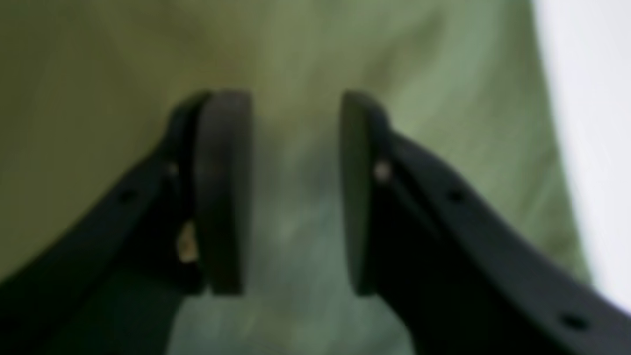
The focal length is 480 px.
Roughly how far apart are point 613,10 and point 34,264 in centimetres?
17.6

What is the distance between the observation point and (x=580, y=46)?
0.15 metres

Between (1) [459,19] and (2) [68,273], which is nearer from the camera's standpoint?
(2) [68,273]

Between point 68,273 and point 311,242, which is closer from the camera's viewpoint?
point 68,273

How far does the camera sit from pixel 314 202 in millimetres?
141

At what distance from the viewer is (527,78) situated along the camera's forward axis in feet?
0.50

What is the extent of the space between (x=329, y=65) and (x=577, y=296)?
0.10 meters

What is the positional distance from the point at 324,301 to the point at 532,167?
0.248 ft

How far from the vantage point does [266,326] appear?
0.14m

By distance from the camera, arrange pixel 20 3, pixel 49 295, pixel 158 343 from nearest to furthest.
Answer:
pixel 49 295 < pixel 158 343 < pixel 20 3

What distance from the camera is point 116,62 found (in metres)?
0.14

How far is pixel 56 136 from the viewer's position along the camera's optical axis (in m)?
0.13

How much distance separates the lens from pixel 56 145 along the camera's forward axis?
134mm

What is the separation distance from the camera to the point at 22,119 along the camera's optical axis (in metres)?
0.13

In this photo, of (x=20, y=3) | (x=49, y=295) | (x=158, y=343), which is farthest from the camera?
(x=20, y=3)

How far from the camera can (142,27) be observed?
139 millimetres

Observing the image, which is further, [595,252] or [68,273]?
[595,252]

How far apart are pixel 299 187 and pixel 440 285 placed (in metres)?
0.07

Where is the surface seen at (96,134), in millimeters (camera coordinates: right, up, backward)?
(-63, 12, -135)

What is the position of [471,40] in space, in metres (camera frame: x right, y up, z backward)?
(0.048, 0.043, -0.150)

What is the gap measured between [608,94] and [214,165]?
0.434 feet

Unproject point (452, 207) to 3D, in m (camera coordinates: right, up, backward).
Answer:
(0.022, -0.005, -0.079)

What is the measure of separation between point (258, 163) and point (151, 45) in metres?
0.05
